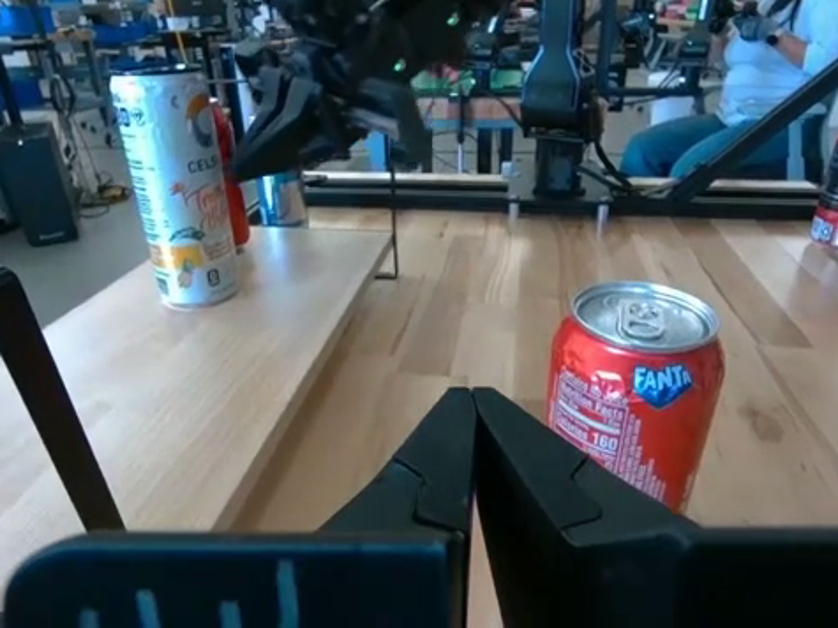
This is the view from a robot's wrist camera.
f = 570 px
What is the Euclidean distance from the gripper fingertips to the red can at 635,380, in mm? 112 mm
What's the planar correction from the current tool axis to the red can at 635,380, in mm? 65 mm to the right and 34 mm down
